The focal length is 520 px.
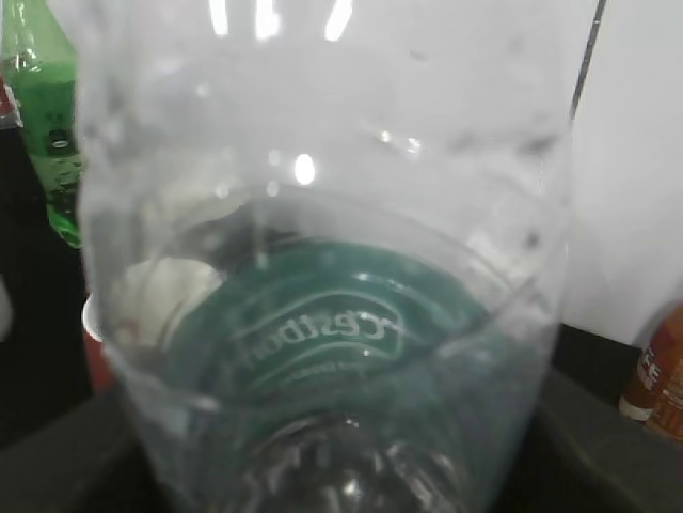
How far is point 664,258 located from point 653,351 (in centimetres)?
9.7

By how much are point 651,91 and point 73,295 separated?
0.418m

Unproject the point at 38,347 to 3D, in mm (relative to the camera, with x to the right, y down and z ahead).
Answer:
(-198, 72, 343)

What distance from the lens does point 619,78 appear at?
1.115 ft

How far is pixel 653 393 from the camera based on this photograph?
30.1 cm

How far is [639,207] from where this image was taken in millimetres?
371

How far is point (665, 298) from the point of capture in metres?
0.378

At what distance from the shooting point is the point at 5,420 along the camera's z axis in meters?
0.299

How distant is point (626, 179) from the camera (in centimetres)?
36.8

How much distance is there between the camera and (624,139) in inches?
14.04

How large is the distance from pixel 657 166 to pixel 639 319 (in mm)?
113

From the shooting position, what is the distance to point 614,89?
34.5 centimetres

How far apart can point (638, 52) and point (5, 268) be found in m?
0.475

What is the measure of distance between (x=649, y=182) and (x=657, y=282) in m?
0.075

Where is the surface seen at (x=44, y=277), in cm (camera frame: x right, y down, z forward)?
(-22.9, 3.1, 40.3)

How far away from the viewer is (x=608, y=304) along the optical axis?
397 mm

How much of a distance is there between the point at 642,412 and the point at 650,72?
0.206m

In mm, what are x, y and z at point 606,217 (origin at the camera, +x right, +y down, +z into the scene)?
(192, -14, 385)
